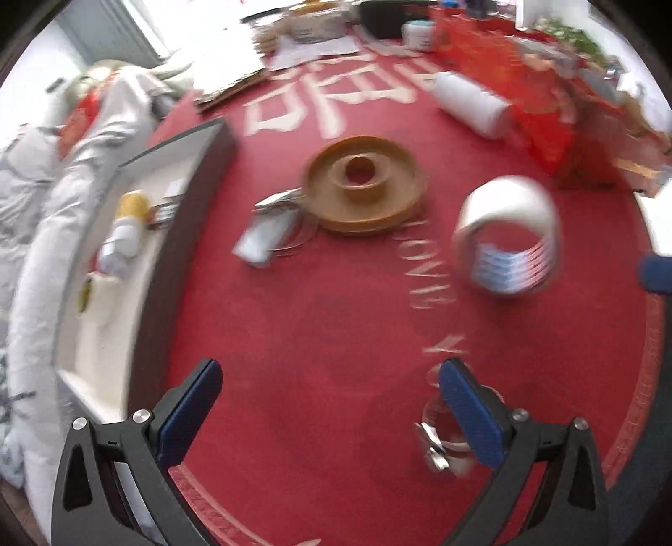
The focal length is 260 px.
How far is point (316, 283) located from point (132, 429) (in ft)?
0.402

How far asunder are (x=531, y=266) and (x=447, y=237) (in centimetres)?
5.6

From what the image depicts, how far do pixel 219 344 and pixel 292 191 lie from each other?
11.0 cm

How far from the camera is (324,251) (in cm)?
16.0

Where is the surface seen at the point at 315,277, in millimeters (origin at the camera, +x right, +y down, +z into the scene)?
(-9, -6, 155)

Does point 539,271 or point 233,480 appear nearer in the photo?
point 539,271

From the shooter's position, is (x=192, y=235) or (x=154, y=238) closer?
(x=192, y=235)

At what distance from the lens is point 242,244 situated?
163mm

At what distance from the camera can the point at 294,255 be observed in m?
0.164

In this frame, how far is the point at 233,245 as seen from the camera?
0.590ft

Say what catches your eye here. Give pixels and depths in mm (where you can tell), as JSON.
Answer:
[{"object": "bottle", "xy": [126, 223], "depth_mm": 182}, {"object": "red mat", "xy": [319, 319], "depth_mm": 145}, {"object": "spool", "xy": [364, 183]}, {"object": "tray", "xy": [185, 202], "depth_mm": 169}]

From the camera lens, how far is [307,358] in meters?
0.139

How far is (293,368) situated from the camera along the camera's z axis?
0.455 feet

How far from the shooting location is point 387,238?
15.3 cm

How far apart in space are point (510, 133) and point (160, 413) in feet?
1.000

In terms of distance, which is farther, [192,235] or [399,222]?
[192,235]

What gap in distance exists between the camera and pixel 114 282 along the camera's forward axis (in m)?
0.189

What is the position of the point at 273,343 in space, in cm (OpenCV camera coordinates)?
(-3.3, 3.3, 14.7)
